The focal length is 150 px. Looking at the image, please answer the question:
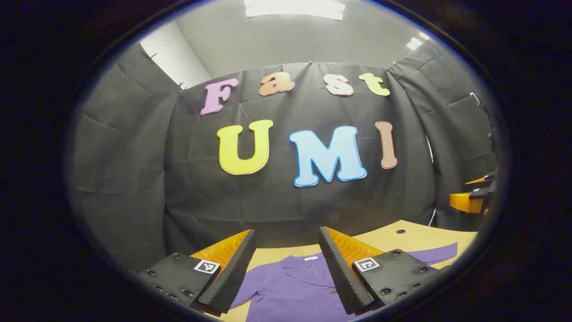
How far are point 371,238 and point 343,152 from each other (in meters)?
0.513

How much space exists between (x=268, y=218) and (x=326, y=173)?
1.242ft

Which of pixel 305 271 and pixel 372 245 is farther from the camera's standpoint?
pixel 372 245

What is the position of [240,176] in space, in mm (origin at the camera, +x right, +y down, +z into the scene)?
(-222, 63, 672)

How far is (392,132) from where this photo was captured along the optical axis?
0.685 meters

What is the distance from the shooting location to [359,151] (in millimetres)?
675

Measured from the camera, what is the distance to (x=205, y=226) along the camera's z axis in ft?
2.151

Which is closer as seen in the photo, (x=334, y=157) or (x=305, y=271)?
(x=305, y=271)

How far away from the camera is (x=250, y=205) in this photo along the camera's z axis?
0.663m

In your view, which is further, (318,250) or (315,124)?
(315,124)

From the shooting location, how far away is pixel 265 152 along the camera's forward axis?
681mm

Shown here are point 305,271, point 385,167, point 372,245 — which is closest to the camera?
point 305,271

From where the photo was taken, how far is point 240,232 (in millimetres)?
654

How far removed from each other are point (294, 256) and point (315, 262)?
0.132m

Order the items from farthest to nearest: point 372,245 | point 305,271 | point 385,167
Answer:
1. point 385,167
2. point 372,245
3. point 305,271

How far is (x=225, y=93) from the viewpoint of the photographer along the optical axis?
77.6 cm

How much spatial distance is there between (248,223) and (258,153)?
16.07 inches

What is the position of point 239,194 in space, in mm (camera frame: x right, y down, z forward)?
(-226, 164, 667)

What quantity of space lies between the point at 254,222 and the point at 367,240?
570 mm

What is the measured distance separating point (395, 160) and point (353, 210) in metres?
0.424

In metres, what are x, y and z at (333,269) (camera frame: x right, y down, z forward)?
(0.035, 0.087, 0.073)

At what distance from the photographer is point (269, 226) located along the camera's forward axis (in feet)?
2.148

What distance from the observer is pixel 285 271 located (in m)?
0.367
